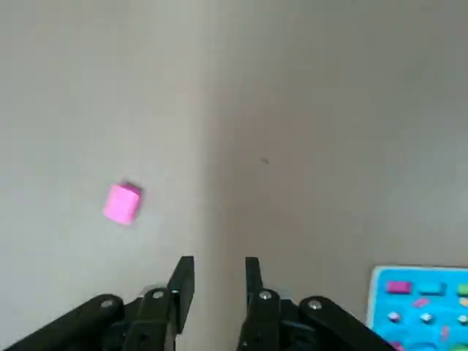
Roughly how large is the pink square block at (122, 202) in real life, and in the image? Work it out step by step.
True span ~ 3.6 cm
Opposite edges: (116, 221), (128, 186)
Apparent span = sqrt((128 - 116)**2 + (221 - 186)**2) = 37 px
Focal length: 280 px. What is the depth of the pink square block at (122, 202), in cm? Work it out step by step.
Depth = focal length * true span / apparent span = 280 * 3.6 / 37 = 27.2 cm
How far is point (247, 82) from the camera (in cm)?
26.3
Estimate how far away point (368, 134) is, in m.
0.268
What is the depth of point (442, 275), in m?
0.285
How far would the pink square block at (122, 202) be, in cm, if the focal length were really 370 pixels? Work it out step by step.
Depth = focal length * true span / apparent span = 370 * 3.6 / 37 = 36.0 cm
